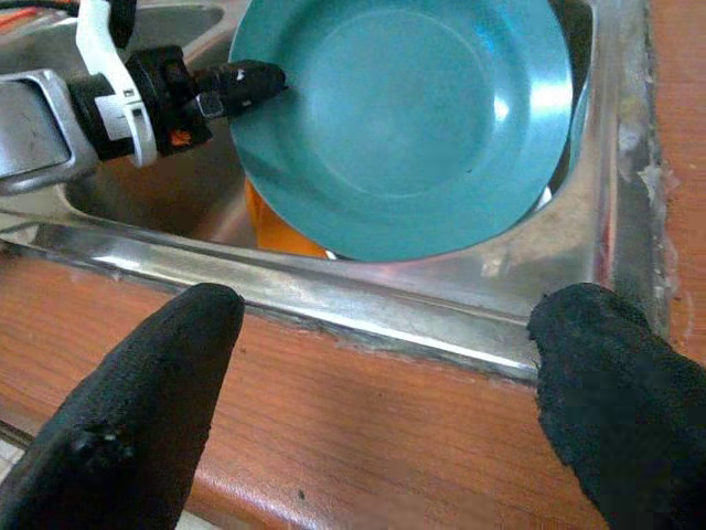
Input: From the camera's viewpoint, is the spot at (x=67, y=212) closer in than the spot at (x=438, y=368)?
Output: no
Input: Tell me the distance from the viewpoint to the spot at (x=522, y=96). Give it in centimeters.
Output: 29.0
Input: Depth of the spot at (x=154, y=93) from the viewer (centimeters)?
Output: 25.9
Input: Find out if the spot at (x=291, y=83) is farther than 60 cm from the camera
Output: no
